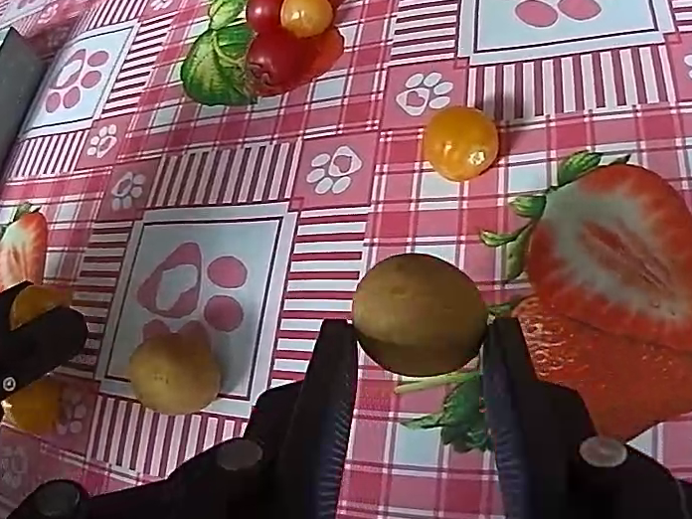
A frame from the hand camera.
If y grows downward from the top of the photo, does the orange tomato seen at (461, 136) have a bigger y than the tan round fruit seen at (418, 311)? No.
Looking at a transparency of this image from the side where it reads correctly, is the orange tomato seen at (461, 136) to the left or right? Right.
After exchanging the two side halves of this picture, would the left half contain the orange tomato seen at (461, 136)? Yes.
